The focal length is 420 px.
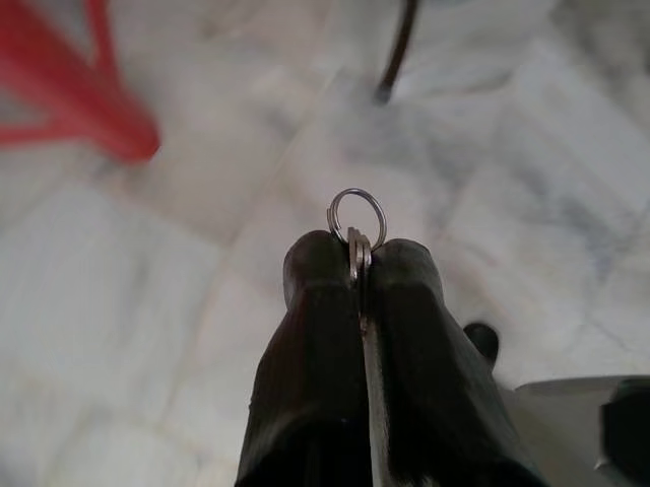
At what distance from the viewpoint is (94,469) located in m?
0.61

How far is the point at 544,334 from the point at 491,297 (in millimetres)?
102

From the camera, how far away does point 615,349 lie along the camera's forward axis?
64.1 centimetres

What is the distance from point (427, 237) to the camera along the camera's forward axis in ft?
2.07

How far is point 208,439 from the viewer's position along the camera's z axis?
61.8 centimetres

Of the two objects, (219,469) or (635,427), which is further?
(219,469)

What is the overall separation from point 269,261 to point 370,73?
12.91 inches

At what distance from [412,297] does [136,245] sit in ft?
2.06

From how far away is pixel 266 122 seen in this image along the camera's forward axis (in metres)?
0.63

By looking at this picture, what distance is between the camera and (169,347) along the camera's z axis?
0.62 meters

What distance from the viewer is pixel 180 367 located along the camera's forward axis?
2.033 feet

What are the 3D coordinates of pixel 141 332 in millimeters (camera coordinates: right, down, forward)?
(-280, 133, 618)

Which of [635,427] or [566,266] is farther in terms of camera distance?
[566,266]

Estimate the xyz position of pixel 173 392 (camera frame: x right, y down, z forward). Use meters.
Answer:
(-0.234, 0.225, 0.621)

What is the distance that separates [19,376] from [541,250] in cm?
82.0

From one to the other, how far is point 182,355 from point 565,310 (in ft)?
1.94

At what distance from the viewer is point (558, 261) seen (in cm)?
63.9

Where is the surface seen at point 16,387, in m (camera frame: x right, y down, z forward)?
(-0.469, 0.216, 0.618)

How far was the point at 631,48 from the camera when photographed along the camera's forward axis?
78.2cm

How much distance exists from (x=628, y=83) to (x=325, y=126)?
1.869 feet

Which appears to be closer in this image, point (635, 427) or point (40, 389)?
point (635, 427)
